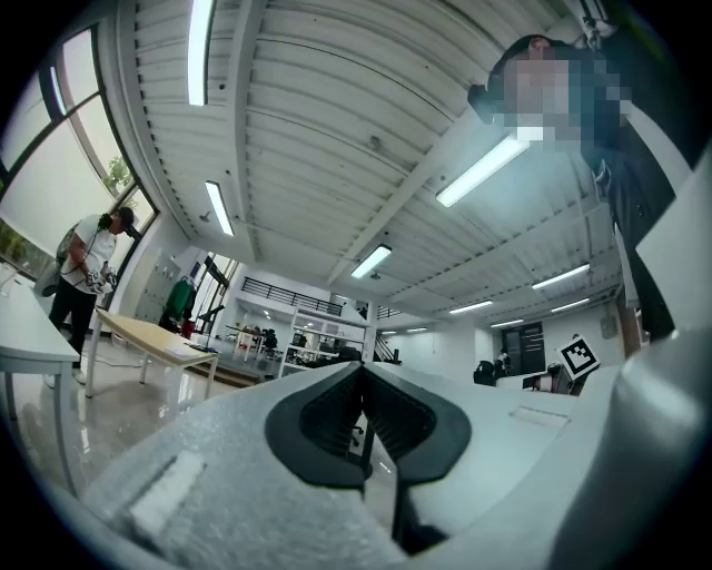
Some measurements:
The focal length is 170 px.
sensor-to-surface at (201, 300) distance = 4.47 meters.
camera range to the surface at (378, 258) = 2.55 meters.
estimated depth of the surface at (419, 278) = 3.74 meters.
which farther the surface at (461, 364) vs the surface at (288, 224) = The surface at (461, 364).
